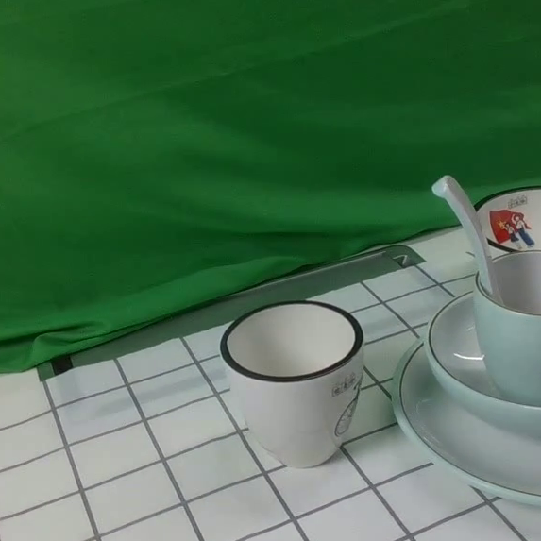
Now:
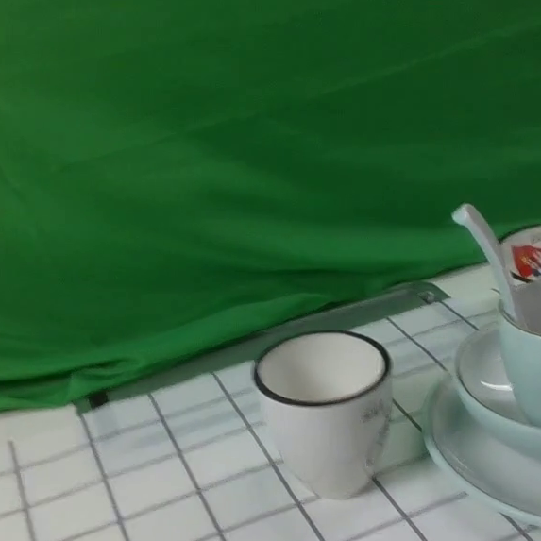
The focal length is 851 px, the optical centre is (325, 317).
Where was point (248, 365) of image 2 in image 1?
[217, 333]
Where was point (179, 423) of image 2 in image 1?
[145, 389]
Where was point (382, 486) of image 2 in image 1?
[349, 455]
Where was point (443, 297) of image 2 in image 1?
[418, 261]
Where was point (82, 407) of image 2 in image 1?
[45, 372]
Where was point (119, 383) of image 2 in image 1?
[83, 348]
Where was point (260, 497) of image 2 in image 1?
[225, 465]
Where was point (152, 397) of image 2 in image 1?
[117, 363]
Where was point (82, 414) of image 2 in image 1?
[45, 380]
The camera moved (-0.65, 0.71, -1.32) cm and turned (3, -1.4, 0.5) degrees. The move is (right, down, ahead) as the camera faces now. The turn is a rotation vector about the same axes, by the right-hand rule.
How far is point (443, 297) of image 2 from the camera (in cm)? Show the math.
Match in image 1: (418, 261)
Lens distortion: small
Corrected for the turn = (418, 261) rotated by (-3, 1.4, -0.5) degrees = (439, 305)
Parallax in y = 305 − 297 = 8 px, too small to triangulate
Depth ≈ 68.3 cm
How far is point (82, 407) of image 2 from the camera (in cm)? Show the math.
Match in image 1: (45, 372)
Lens distortion: small
Corrected for the turn = (45, 372) rotated by (-3, 1.4, -0.5) degrees = (67, 419)
Parallax in x = 67 − 82 = -15 px
Pixels from centre = 67 − 325 = -258 px
Depth = (focal length × move right − pixels from centre × move ahead) / parallax = (851 × (-0.65) − (-258) × (-1.32)) / (-15) = (-553.15 − 340.56) / (-15) = -893.71 / (-15) = 59.6 cm
